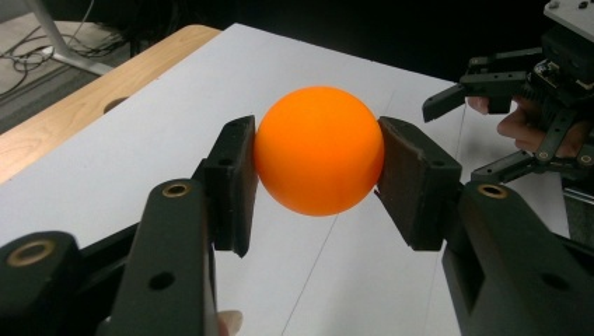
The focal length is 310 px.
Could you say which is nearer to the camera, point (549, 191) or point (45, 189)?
point (45, 189)

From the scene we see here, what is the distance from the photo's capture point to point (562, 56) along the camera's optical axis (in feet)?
0.741

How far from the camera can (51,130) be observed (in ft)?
1.215

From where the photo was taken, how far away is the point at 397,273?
0.250m

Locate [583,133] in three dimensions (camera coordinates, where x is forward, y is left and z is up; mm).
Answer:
(228, -216, 26)

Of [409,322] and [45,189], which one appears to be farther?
[45,189]

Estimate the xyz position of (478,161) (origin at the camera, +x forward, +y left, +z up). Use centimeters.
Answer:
(34.1, -20.5, 0.7)

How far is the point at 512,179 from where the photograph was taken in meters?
0.235

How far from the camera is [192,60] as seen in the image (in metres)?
0.450

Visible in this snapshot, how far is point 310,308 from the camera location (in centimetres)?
22.7

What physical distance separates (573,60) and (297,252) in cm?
25.3

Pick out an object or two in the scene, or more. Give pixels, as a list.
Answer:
- ball (318, 160)

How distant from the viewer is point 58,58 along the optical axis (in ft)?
5.345

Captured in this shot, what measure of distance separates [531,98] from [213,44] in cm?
43.0

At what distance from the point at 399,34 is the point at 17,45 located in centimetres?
211.9

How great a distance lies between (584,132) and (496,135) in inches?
5.92

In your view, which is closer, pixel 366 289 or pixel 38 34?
pixel 366 289

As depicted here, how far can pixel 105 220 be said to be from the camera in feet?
0.871
